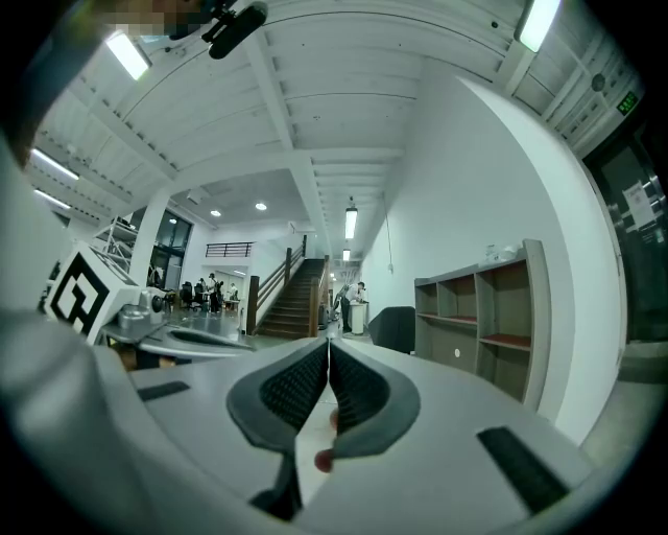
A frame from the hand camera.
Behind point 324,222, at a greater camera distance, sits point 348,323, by 0.80 m.
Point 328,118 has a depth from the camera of 1.25 m.
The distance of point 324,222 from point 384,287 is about 1.78 m.
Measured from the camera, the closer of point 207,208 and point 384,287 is point 384,287.
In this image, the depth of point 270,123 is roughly 1.28 m.
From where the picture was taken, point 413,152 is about 1.21 m away.
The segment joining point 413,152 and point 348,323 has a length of 3.87 m.
